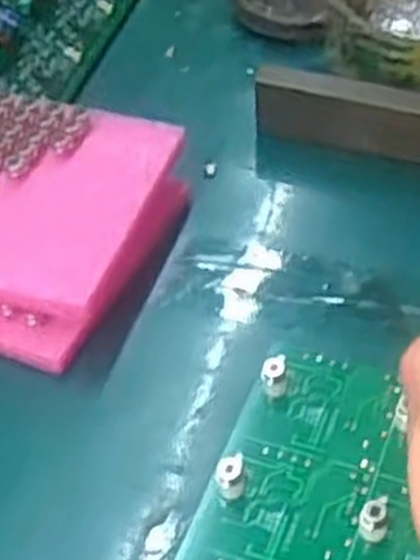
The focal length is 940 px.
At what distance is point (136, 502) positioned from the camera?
33.6cm

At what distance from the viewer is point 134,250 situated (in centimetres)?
38.7

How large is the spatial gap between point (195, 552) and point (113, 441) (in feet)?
0.20

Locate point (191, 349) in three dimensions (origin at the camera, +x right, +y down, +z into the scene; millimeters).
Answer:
(-7, 28, 384)

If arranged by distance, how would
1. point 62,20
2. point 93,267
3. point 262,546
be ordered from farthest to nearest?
point 62,20, point 93,267, point 262,546

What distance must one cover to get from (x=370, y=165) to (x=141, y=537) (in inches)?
8.79

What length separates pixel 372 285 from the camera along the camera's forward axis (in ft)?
1.32

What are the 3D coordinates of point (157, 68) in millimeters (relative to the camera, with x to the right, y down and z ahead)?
(-26, -111, 510)

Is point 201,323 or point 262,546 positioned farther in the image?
point 201,323

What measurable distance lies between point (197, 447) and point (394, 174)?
18.0 cm

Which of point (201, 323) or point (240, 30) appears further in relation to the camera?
point (240, 30)

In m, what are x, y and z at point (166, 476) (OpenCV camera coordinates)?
(-0.016, 0.072, 0.343)

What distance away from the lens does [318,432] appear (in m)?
0.34

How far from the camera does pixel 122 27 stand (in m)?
0.53

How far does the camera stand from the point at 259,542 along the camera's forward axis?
31.2 cm

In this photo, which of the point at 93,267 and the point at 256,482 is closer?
the point at 256,482

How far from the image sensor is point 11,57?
47.1 cm

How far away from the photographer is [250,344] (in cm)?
38.3

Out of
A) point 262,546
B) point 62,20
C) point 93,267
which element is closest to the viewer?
point 262,546

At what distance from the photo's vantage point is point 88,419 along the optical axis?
14.27 inches

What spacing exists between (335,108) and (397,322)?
0.391 feet

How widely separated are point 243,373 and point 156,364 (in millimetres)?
35

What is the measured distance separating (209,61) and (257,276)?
0.523 feet
